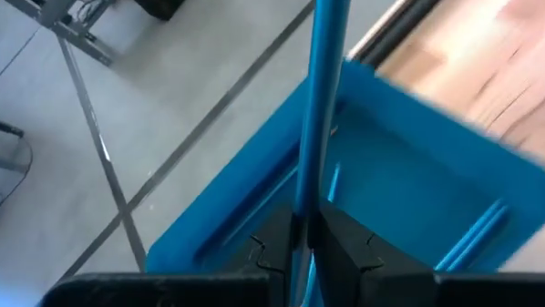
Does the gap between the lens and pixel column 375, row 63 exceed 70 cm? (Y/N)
N.
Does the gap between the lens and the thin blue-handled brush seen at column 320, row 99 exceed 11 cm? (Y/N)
N.
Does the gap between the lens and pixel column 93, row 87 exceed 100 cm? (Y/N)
Y.
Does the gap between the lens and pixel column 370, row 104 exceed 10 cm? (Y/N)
Y.
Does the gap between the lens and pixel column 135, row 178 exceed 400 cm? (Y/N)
N.
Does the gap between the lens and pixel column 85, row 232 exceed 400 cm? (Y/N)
N.
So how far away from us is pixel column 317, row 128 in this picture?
8 cm.
